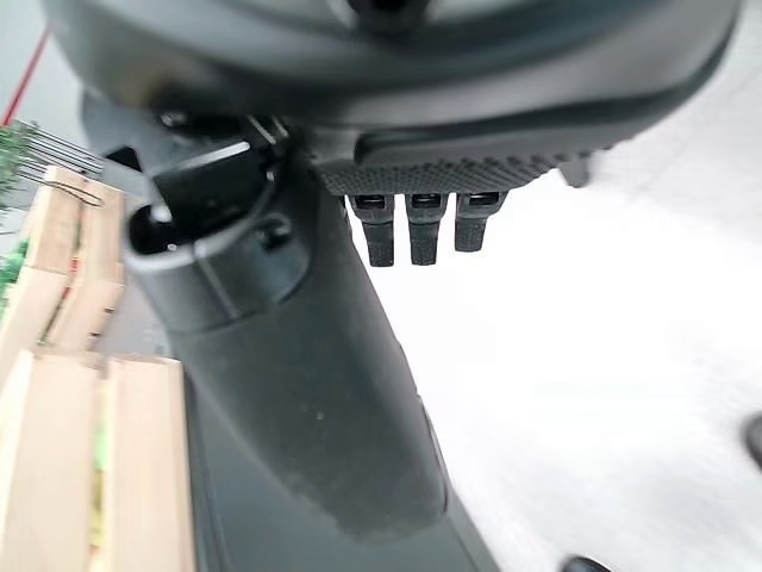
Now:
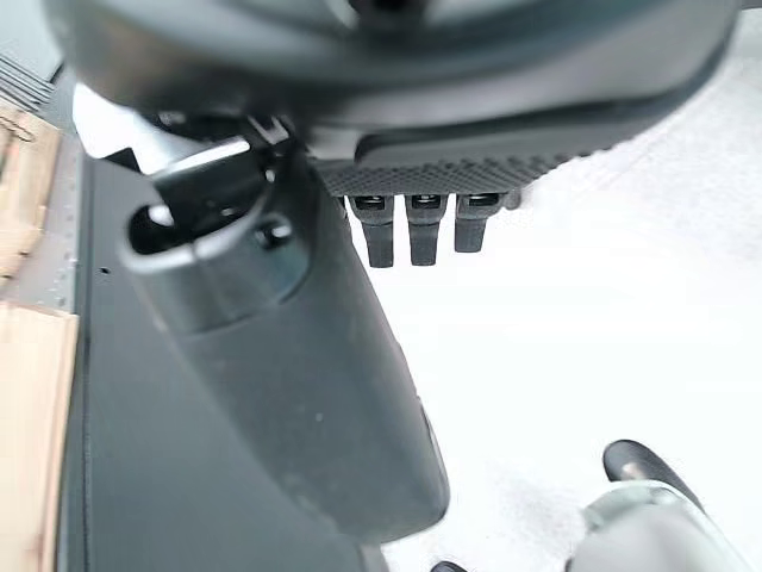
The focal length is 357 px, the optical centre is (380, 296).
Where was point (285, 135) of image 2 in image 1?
on the gripper
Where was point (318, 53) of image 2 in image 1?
on the gripper
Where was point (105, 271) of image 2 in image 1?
hidden
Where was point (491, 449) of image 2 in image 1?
[609, 444]
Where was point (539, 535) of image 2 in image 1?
[685, 531]
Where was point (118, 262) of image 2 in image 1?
hidden
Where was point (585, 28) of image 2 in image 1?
on the gripper
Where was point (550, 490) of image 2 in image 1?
[689, 480]
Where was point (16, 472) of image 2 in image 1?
[152, 520]
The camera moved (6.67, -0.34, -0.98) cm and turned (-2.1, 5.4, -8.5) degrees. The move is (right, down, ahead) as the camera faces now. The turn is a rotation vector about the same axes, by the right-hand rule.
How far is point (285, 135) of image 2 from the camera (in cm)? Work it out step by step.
In image 1: it moves with the camera, so can't triangulate
Depth by eye: about 5.5 cm
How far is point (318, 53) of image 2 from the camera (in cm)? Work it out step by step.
In image 1: it moves with the camera, so can't triangulate
Depth by eye: about 4.2 cm
